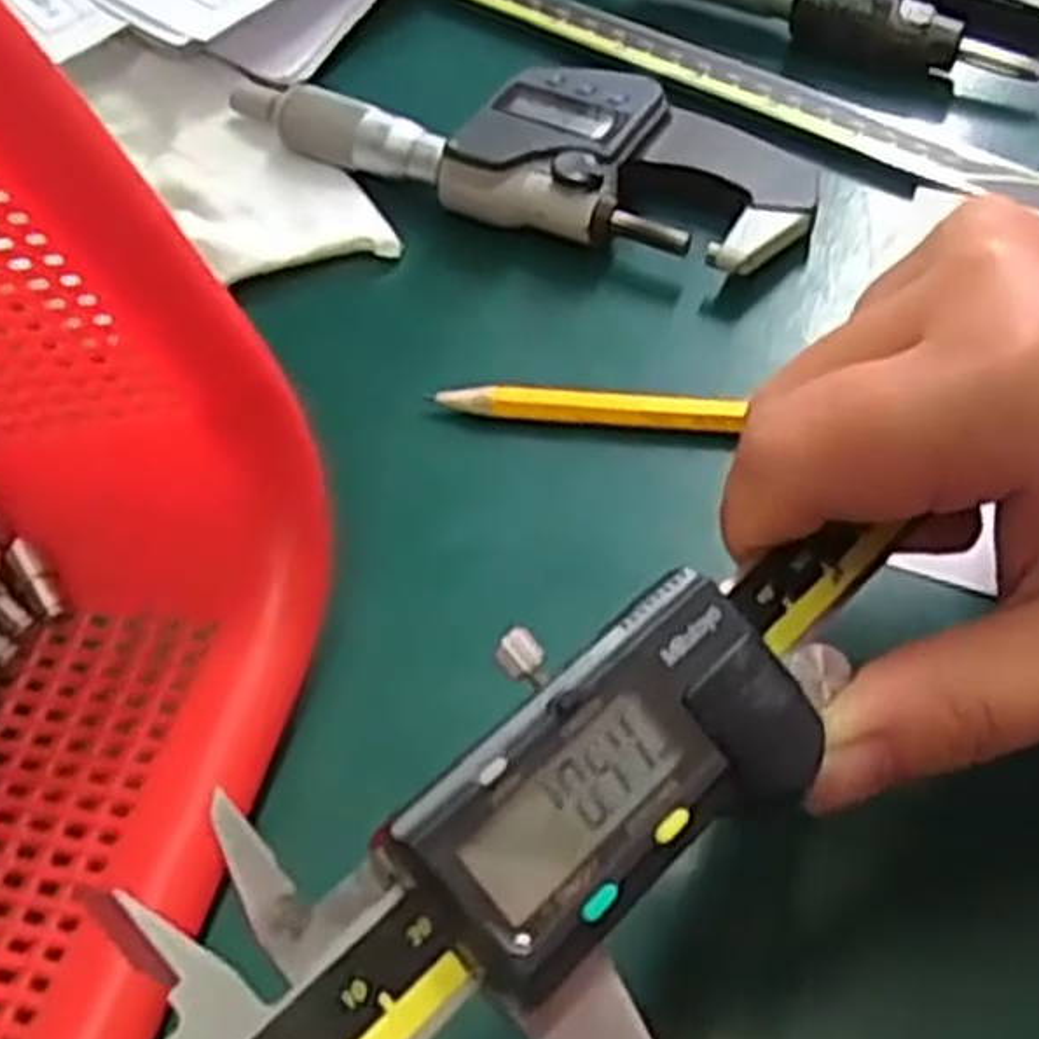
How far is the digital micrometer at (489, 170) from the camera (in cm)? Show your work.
Edges: (236, 85), (817, 200)
Real size ≈ 16.0 cm
Apparent size = √((817 − 236)² + (200 − 85)²) = 592 px
Focal length ≈ 1270 px
Distance from the camera = focal length × real size / apparent size = 1270 × 16.0 / 592 = 34.3 cm
